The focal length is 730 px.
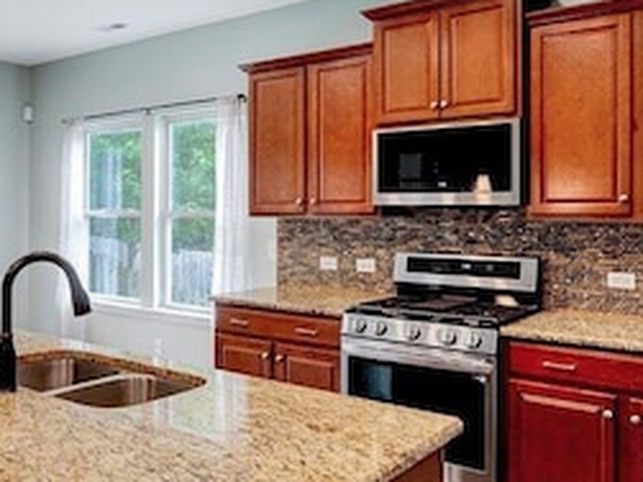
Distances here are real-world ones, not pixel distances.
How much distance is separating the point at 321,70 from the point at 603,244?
1747 mm

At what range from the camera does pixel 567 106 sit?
10.9 ft

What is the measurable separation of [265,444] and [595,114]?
7.91 feet

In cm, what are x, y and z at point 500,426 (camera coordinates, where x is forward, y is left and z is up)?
(319, -75, -79)

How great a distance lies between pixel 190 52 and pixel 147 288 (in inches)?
70.4

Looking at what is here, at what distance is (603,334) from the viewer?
3.06m

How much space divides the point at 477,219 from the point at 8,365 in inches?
104

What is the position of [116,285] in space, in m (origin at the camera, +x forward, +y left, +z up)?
(5.74, 1.67, -0.36)

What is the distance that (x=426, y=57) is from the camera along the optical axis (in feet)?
11.9

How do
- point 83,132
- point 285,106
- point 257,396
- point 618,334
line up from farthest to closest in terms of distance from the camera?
1. point 83,132
2. point 285,106
3. point 618,334
4. point 257,396

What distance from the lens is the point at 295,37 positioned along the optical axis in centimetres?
462

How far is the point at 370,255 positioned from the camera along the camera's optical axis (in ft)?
14.1

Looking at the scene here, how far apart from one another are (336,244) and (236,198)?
0.84 metres

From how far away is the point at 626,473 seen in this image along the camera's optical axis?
293 cm

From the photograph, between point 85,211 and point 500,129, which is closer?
point 500,129

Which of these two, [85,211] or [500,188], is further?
[85,211]

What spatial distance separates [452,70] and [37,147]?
411 centimetres

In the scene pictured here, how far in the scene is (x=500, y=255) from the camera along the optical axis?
3833 millimetres

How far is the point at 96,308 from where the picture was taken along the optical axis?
18.5ft

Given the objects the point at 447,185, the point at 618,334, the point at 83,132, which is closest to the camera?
the point at 618,334

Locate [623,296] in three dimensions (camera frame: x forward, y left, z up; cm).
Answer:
(352, -138, -25)

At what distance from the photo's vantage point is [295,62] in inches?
166

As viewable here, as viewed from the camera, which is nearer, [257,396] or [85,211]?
[257,396]
